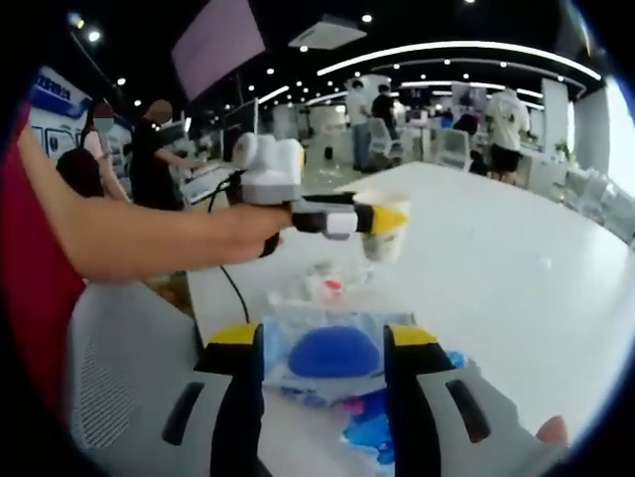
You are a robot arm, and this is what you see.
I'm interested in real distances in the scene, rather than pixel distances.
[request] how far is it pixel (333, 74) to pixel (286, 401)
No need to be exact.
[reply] About 569 centimetres.
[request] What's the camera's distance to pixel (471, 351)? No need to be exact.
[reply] About 19 centimetres.
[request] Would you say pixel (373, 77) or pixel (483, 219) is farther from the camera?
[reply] Pixel (373, 77).
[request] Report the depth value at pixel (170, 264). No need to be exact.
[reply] About 18 centimetres.
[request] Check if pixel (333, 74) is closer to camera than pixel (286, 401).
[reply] Nope.
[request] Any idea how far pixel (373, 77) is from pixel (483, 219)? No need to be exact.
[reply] About 521 centimetres.
